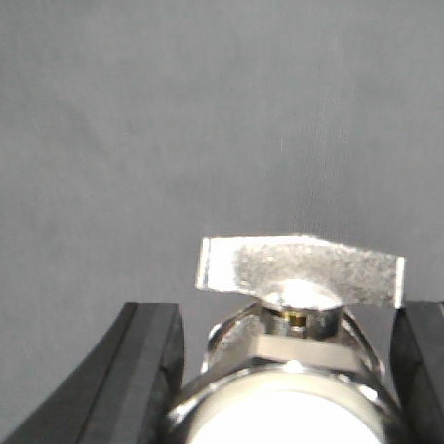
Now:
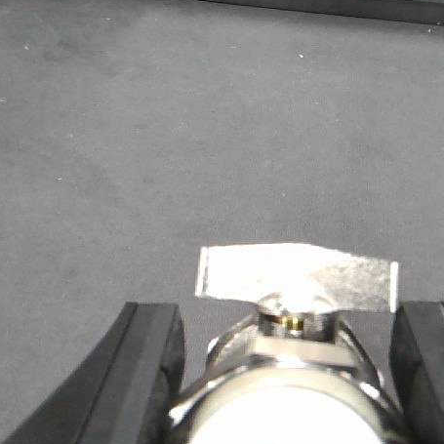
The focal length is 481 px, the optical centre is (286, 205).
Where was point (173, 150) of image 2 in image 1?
[159, 93]
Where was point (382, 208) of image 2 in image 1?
[389, 159]
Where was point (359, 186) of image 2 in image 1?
[365, 135]
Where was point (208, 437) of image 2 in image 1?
on the gripper
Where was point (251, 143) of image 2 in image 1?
[246, 85]
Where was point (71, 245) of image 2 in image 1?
[50, 200]
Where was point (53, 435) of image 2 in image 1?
on the gripper
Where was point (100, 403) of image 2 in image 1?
on the gripper
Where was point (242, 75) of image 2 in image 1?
[236, 5]
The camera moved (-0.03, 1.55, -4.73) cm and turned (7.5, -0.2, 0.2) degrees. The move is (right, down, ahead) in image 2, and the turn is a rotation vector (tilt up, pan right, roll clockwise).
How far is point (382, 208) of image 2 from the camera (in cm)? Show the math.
In image 1: (389, 159)
Lens distortion: small
Without the rotation = (389, 159) rotated by (-7.5, 0.2, -0.2) degrees = (390, 222)
Shift in y = 222 - 208 = 14 px
Pixels from centre = 222 - 205 = 17 px
Depth = (focal length × move down - pixels from centre × move ahead) / shift = (481 × 1.55 - 17 × (-4.73)) / 14 = (745.55 - (-80.41)) / 14 = 825.96 / 14 = 59.0 cm
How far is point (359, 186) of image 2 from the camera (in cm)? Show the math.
In image 1: (365, 135)
Lens distortion: small
Without the rotation = (365, 135) rotated by (-7.5, 0.2, -0.2) degrees = (366, 198)
Shift in y = 198 - 186 = 12 px
Pixels from centre = 198 - 205 = -7 px
Depth = (focal length × move down - pixels from centre × move ahead) / shift = (481 × 1.55 - (-7) × (-4.73)) / 12 = (745.55 - 33.11) / 12 = 712.44 / 12 = 59.4 cm
